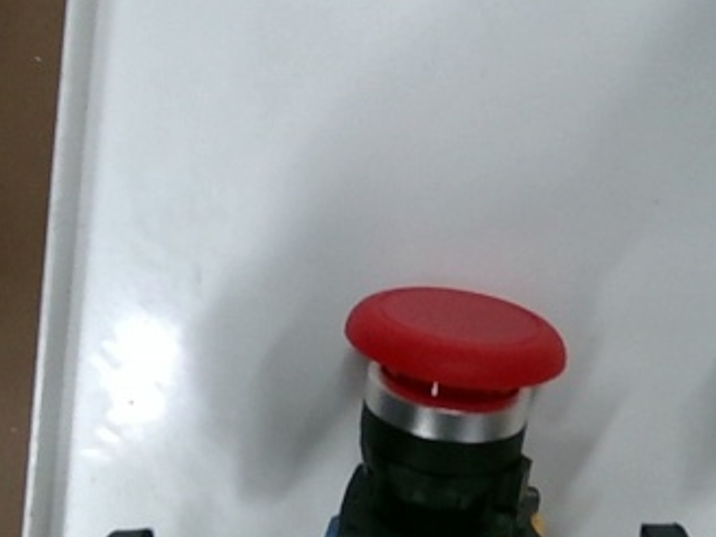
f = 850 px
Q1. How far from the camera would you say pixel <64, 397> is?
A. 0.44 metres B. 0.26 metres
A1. B

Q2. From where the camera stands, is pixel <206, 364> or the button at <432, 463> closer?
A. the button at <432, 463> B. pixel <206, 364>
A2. A

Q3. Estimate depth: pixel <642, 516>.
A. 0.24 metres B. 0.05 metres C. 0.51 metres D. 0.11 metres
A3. A

